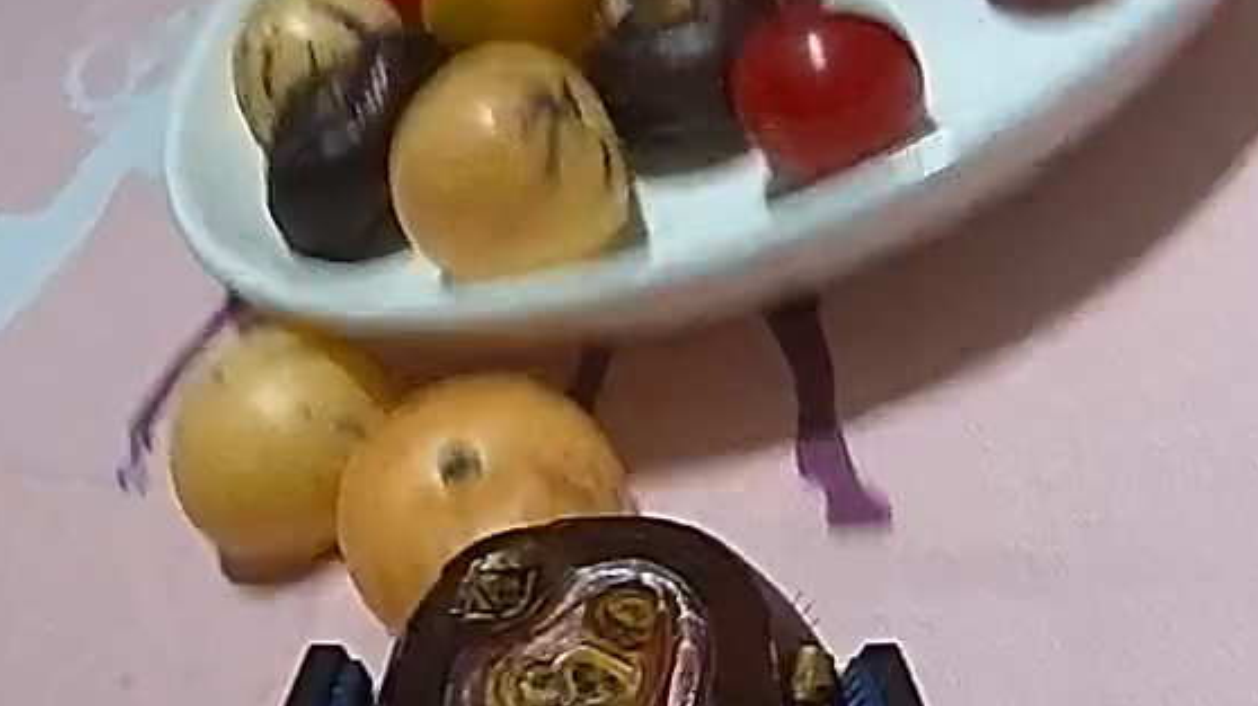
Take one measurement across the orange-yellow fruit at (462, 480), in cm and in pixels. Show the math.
Real span ≈ 4.1 cm
Edges: (340, 545), (587, 415)
Span in pixels = √((587 − 340)² + (545 − 415)²) = 279 px
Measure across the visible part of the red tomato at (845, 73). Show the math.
Real span ≈ 2.9 cm
Edges: (743, 125), (908, 42)
Span in pixels = √((908 − 743)² + (125 − 42)²) = 185 px
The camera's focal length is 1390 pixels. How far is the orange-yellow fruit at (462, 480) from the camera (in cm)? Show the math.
Depth = focal length × real span / span in pixels = 1390 × 4.1 / 279 = 20.4 cm
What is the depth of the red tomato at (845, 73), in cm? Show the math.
Depth = focal length × real span / span in pixels = 1390 × 2.9 / 185 = 21.8 cm
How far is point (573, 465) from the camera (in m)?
0.19
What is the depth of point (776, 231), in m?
0.18
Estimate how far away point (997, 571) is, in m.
0.18
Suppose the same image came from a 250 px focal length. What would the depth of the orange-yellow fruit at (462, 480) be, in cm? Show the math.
Depth = focal length × real span / span in pixels = 250 × 4.1 / 279 = 3.7 cm
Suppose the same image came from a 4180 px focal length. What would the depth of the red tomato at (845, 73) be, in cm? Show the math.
Depth = focal length × real span / span in pixels = 4180 × 2.9 / 185 = 65.5 cm
